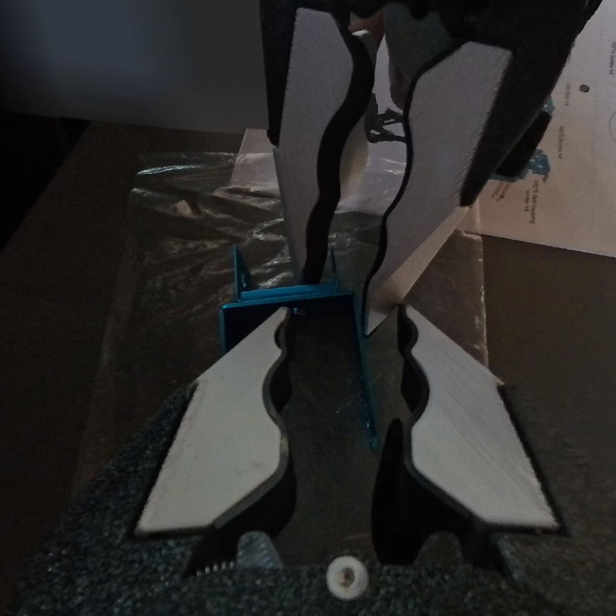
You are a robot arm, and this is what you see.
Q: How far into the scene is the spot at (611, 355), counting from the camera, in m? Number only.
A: 0.151
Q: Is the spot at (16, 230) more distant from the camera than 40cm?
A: no
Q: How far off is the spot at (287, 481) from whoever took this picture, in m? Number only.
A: 0.070
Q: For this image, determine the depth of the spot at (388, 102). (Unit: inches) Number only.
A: 8.3
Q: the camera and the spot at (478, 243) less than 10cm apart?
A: no
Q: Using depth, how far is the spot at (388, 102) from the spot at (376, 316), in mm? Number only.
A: 134
